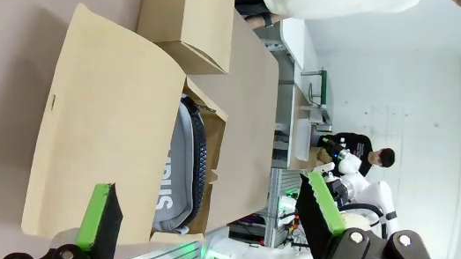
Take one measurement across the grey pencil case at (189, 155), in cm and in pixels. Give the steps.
Actual size ≈ 19.0 cm
Edge pixels: (173, 232), (199, 113)
Size in the image = √((199 − 173)² + (232 − 113)²) = 122 px
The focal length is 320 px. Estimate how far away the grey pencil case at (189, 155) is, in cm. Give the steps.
Depth = focal length × actual size / size in the image = 320 × 19.0 / 122 = 49.8 cm
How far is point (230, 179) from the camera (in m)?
0.858
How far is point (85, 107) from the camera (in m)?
0.309
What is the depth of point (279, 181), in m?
2.023
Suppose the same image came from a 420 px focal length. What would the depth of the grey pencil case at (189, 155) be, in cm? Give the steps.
Depth = focal length × actual size / size in the image = 420 × 19.0 / 122 = 65.4 cm
